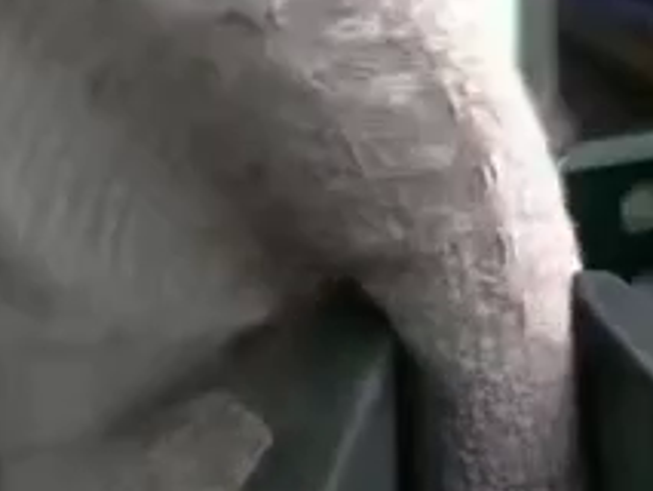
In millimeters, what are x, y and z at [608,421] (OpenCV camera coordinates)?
(25, 16, 90)

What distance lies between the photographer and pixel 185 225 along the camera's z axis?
0.09 meters

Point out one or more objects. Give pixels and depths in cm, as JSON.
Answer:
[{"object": "towel", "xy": [464, 296], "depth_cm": 8.6}]

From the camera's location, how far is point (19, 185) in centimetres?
9.1

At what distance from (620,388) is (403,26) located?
0.120ft

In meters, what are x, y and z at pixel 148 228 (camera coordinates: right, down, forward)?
(-0.016, -0.002, 0.094)

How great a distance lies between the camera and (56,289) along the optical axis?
9.5cm

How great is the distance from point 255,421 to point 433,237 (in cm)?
2.3

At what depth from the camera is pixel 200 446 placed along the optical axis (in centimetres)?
7.0

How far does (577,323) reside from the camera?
0.320ft

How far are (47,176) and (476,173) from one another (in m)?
0.04

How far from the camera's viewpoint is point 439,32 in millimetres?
81

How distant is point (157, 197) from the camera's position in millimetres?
93

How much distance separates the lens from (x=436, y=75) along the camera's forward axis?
0.266 feet
